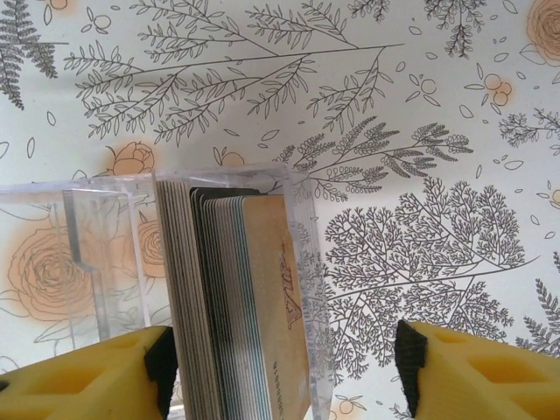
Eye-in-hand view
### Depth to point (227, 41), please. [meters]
0.160

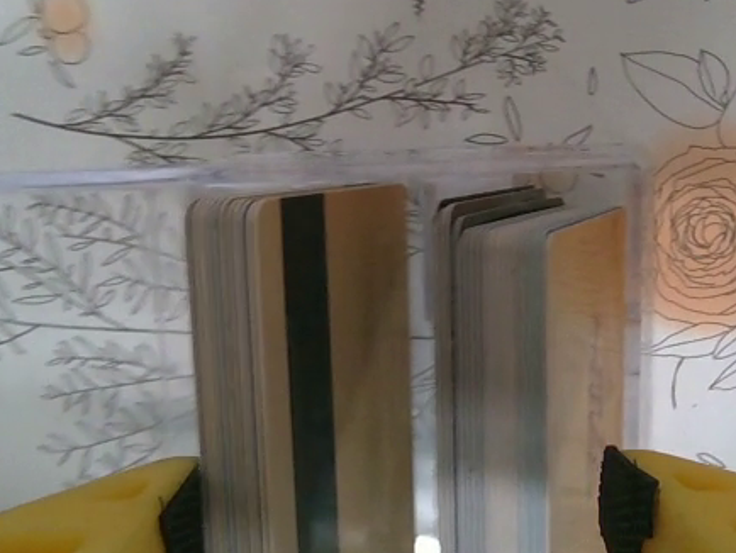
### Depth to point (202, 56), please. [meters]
0.145

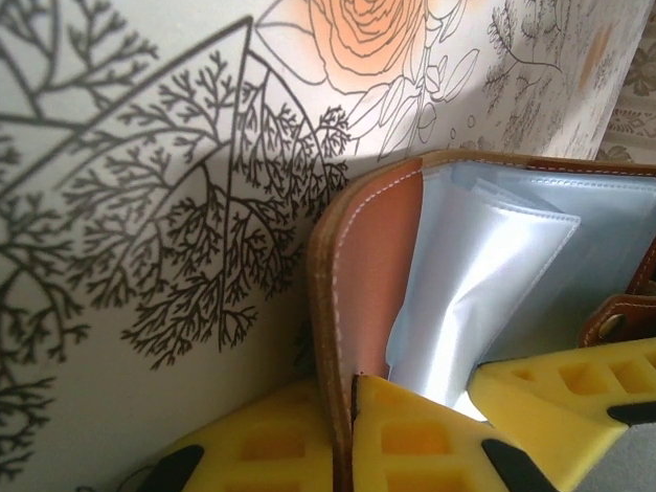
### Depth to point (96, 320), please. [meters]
0.047

